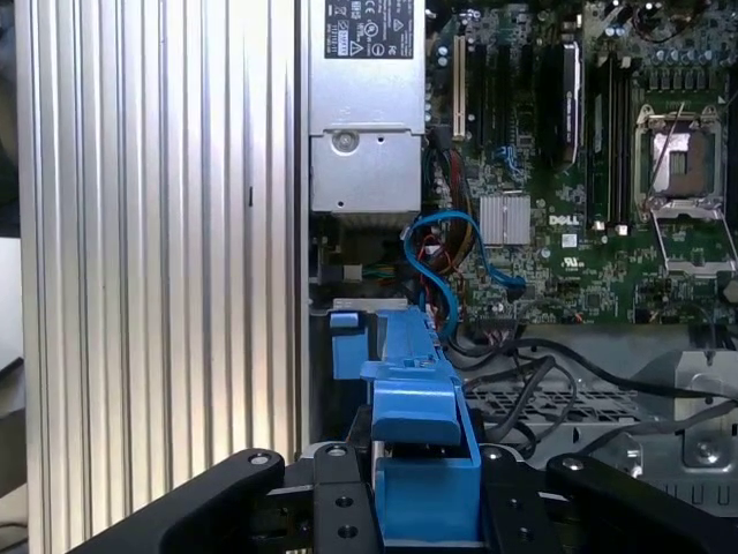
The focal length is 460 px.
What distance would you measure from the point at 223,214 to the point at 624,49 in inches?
14.99

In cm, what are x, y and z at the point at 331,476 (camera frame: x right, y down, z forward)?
(-0.9, 4.5, 10.6)

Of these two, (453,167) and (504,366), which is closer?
(453,167)

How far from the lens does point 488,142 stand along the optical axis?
1.305ft

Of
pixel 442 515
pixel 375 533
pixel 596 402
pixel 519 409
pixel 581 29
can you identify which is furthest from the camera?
pixel 596 402

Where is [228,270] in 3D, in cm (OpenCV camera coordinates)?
(-12.8, -1.1, 41.9)

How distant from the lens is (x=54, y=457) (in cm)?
42.3

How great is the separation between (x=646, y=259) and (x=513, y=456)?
36.2 cm

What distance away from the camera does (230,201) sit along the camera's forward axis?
41.7cm

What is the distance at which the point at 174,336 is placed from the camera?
419 mm

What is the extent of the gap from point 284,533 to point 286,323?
1.039ft

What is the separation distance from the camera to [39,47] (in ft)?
1.362

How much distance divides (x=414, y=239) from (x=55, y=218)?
332mm

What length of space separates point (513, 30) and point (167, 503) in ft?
1.423

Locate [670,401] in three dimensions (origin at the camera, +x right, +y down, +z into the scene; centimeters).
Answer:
(22.3, 8.7, 33.3)

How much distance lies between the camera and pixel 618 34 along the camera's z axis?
1.274 feet

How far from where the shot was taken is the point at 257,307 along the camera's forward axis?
0.419 metres

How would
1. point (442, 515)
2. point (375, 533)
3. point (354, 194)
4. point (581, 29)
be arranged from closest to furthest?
point (375, 533) → point (442, 515) → point (354, 194) → point (581, 29)

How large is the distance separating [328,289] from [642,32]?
357mm

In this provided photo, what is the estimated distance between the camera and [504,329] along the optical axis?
1.320ft

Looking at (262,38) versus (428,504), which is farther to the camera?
(262,38)

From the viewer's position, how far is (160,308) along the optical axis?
0.419 m

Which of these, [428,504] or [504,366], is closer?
[428,504]
